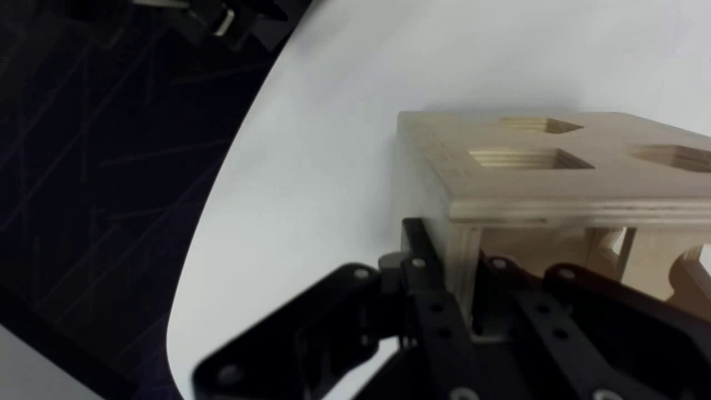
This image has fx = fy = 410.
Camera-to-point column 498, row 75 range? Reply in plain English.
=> The camera is 0.275 m from point column 498, row 75.
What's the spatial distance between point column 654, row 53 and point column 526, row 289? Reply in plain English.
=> It comes to 0.241 m.
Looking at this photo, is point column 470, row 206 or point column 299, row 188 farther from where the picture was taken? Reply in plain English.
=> My answer is point column 299, row 188.
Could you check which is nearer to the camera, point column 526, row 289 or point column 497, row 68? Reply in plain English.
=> It looks like point column 526, row 289 is nearer.
